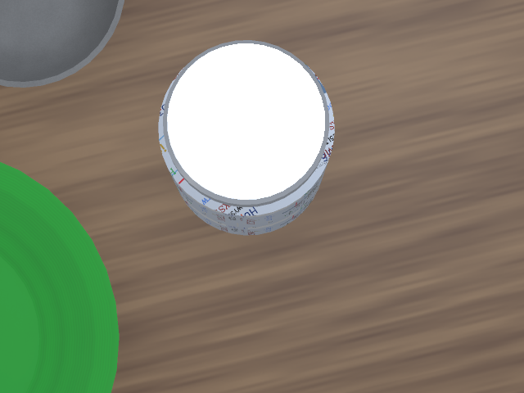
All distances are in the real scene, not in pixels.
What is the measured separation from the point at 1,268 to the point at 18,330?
0.03 meters

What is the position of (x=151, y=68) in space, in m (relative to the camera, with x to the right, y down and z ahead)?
(-0.059, -0.068, 0.794)

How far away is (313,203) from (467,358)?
11.4cm

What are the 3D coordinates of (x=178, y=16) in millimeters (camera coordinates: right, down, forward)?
(-45, -96, 797)

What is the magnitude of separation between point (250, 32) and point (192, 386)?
0.625 feet

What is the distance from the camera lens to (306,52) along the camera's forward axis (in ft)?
2.61

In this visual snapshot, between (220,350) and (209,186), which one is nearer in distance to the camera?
(209,186)

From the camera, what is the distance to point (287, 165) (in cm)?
65.4

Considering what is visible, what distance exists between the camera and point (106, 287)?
2.499 feet

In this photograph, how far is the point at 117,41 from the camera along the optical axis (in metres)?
0.80

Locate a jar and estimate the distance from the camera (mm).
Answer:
(246, 136), 656 mm

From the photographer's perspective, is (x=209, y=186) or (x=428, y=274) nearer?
(x=209, y=186)

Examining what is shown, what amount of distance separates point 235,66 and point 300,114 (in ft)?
0.12

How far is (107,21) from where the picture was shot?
77.4cm

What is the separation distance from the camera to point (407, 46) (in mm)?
795

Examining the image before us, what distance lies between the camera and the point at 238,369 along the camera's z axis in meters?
0.78

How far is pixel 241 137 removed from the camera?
2.151ft
